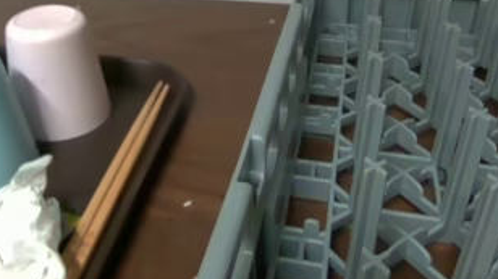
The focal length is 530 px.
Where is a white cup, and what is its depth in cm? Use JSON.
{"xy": [49, 42], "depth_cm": 35.5}
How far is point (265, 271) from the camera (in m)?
0.257
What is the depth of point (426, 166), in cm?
34.4
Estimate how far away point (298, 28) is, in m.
0.310
